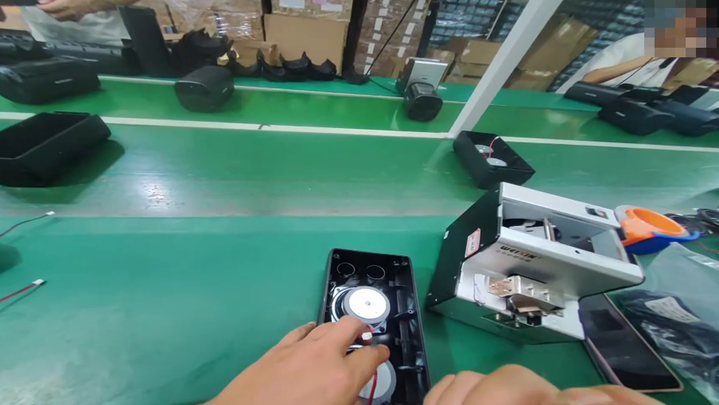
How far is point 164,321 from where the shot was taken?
0.779 ft

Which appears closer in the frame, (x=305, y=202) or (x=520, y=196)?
(x=520, y=196)

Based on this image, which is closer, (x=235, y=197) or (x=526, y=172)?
(x=235, y=197)

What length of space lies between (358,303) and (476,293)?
12.2cm

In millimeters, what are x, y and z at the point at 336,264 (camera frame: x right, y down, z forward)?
(-27, 98, 290)

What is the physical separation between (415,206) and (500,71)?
0.496 metres

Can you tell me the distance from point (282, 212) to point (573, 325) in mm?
389

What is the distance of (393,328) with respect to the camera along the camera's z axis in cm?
26.0

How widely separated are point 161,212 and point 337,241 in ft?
0.932

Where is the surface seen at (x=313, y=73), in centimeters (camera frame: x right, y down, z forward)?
(-19.2, -69.0, 108.8)

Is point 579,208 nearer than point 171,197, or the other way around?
point 579,208

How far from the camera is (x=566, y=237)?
0.317 meters

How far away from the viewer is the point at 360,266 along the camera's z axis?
0.297 metres

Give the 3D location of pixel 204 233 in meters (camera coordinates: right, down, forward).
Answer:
(-0.219, 0.058, 0.329)

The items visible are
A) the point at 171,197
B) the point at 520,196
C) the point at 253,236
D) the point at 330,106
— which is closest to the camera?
the point at 520,196

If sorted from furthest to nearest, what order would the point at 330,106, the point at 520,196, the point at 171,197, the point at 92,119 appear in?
the point at 330,106 → the point at 92,119 → the point at 171,197 → the point at 520,196

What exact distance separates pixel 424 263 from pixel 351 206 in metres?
0.175

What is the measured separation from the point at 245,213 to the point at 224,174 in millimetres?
164

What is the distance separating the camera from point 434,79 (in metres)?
1.019

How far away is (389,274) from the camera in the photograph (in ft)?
1.001

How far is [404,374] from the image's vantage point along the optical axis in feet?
0.735

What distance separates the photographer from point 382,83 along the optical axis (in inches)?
48.23

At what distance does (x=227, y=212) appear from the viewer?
383 millimetres
